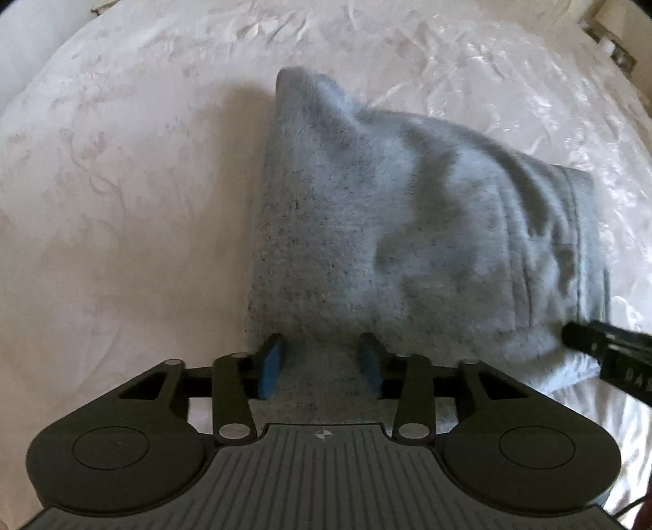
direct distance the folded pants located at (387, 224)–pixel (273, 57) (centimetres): 25
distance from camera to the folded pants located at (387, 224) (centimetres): 17
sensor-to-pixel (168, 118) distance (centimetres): 23
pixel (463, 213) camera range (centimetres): 17
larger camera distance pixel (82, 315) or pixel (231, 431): pixel (82, 315)
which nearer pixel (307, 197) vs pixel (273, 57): pixel (307, 197)
